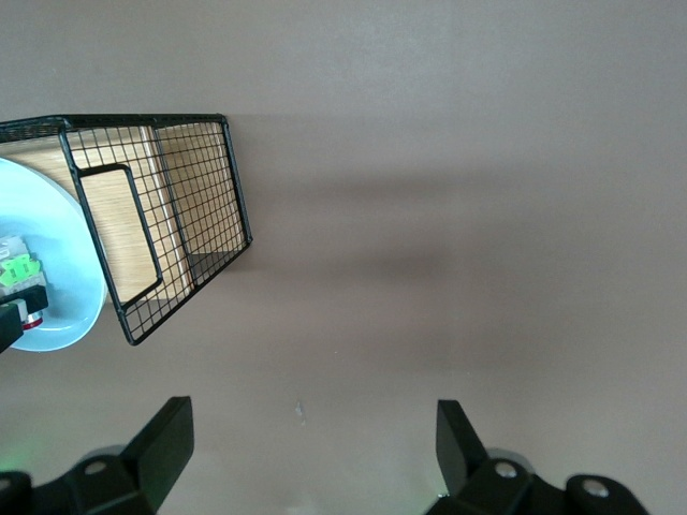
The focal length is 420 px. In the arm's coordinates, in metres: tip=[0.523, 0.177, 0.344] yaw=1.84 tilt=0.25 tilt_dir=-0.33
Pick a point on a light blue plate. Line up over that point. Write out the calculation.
Light blue plate: pixel (39, 211)
Spot straight below the gripper: (375, 216)
Offset right in the picture: about -0.288 m
Offset up in the picture: about 0.036 m
Picture right, in the arm's axes = (cos(yaw), sin(yaw)) = (cos(1.84), sin(1.84)) = (-0.266, 0.964)
Picture up, in the arm's axes = (-sin(yaw), cos(yaw)) = (-0.964, -0.266)
Move = offset right * picture right + offset up * picture up = -0.288 * (-0.266, 0.964) + 0.036 * (-0.964, -0.266) = (0.042, -0.287) m
New position = tip + move = (0.523, 0.177) + (0.042, -0.287) = (0.565, -0.110) m
Distance to move = sqrt(0.042^2 + (-0.287)^2) = 0.290 m
Lined up before the move (within 0.02 m)? 0.290 >= 0.02, so no
